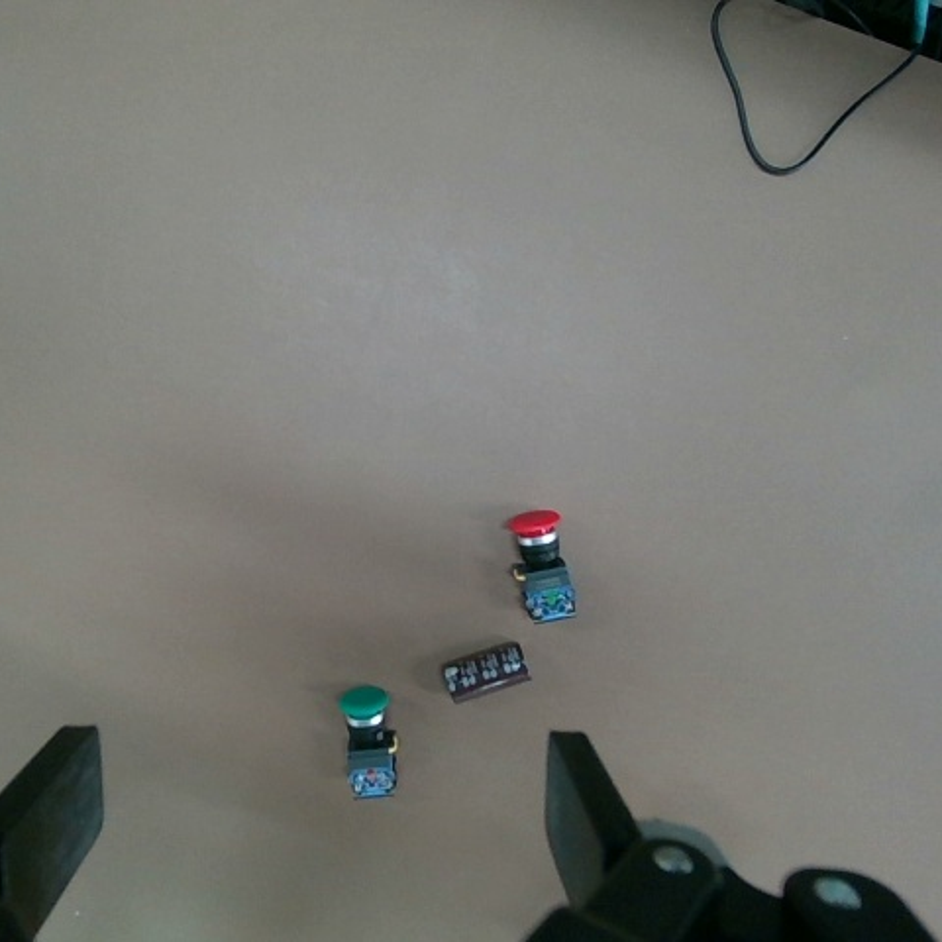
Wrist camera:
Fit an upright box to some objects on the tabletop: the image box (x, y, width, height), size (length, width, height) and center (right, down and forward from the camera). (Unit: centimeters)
- black rectangular electronic component: [442, 642, 88, 61], [6.3, 2.9, 2.6], [1.0, 15.1, 58.4] cm

